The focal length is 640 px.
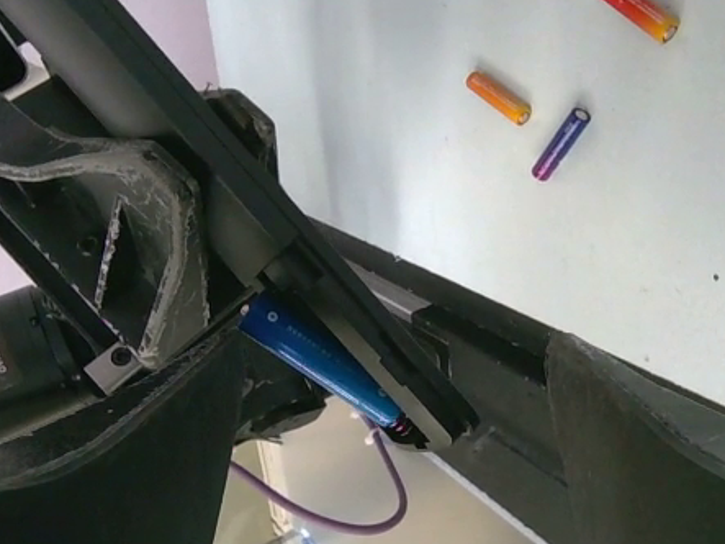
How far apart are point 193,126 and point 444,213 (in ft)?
1.00

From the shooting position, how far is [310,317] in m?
0.14

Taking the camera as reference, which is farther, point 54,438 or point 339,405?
point 339,405

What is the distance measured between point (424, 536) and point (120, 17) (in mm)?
544

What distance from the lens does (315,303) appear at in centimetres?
13.7

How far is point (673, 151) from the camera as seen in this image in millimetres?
271

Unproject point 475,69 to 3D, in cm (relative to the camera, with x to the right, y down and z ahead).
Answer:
(6.4, -11.4, 35.8)

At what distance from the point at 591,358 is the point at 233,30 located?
1.896 ft

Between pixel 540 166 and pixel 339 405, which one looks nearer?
pixel 540 166

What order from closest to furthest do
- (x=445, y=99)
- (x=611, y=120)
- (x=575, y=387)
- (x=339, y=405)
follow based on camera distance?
(x=575, y=387)
(x=611, y=120)
(x=445, y=99)
(x=339, y=405)

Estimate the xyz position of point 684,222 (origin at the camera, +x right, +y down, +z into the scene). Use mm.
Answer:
(144, -22, 276)

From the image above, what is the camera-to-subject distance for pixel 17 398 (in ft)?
0.83

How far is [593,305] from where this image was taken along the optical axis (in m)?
0.34

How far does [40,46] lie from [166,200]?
0.05 metres

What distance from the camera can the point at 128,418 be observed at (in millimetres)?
94

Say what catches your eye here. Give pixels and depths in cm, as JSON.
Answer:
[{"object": "red battery", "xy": [634, 5], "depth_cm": 25.7}, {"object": "blue battery", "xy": [562, 145], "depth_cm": 31.3}]

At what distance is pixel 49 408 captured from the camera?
263 mm

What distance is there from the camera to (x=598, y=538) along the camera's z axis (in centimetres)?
11.0
